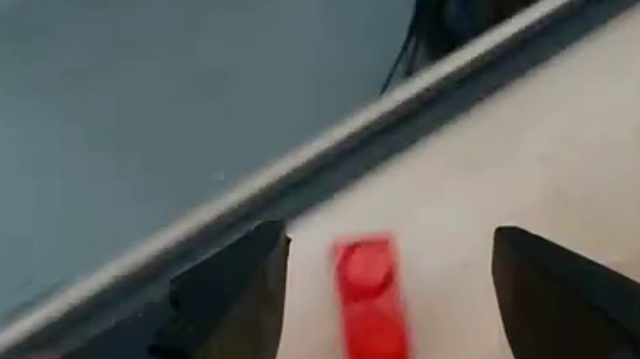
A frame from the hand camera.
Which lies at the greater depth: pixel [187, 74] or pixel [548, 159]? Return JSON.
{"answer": "pixel [187, 74]"}

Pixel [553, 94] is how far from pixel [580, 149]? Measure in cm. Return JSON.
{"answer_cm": 3}

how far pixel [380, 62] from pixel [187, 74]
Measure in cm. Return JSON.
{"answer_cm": 43}

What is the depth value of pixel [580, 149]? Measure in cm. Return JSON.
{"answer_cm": 29}

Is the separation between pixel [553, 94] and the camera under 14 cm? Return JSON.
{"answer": false}

